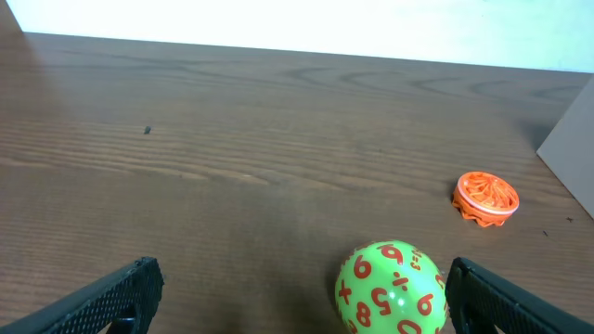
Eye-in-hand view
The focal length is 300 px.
Prompt: So how far away from us is the spot at (560,200) in this picture? Answer in millimetres.
Response: Approx. 301 millimetres

Prompt: What is the depth value of the spot at (32,125)? Answer in millimetres.
Response: Approx. 350 millimetres

Prompt: depth from camera for the spot at (308,47)
Answer in millimetres.
Response: Approx. 552 millimetres

Prompt: The spot at (198,109) is how far from the camera? Answer in millimetres.
Response: Approx. 391 millimetres

Prompt: Quick one: the spot at (302,70) nearer the lens than the spot at (236,147)? Return a boolean.
Response: False

